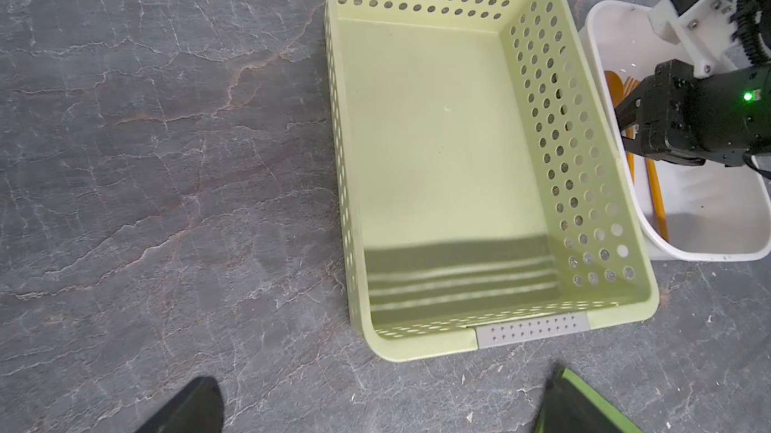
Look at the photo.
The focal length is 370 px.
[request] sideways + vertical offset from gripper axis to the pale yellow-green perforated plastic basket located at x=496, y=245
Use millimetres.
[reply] 105 millimetres to the right and 98 millimetres down
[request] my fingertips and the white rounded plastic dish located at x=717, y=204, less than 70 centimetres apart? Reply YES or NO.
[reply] YES
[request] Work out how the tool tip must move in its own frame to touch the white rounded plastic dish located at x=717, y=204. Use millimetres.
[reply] 346 millimetres to the right, 94 millimetres down and 264 millimetres forward
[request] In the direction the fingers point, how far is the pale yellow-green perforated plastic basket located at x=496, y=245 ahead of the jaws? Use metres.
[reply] 0.206 metres
